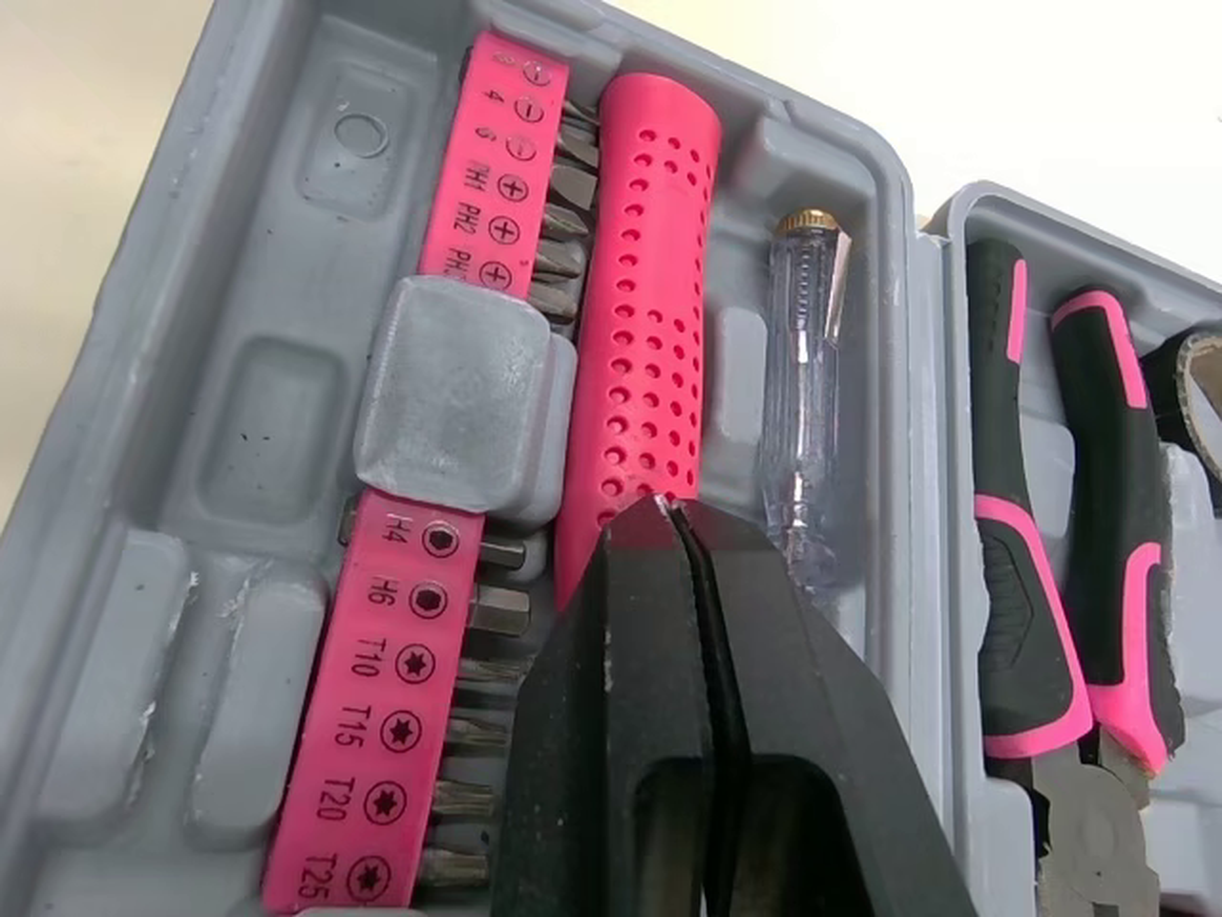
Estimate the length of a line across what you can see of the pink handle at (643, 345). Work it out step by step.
True size ≈ 1.9 cm
Opposite edges: (579, 339), (701, 352)
Size in the image = √((701 - 579)² + (352 - 339)²) = 123 px
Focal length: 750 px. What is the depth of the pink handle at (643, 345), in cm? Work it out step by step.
Distance = focal length × true size / size in the image = 750 × 1.9 / 123 = 11.6 cm
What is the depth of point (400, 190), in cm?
11.5
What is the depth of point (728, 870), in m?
0.062
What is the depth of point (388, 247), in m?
0.112
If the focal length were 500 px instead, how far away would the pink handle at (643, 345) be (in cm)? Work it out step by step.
Distance = focal length × true size / size in the image = 500 × 1.9 / 123 = 7.7 cm
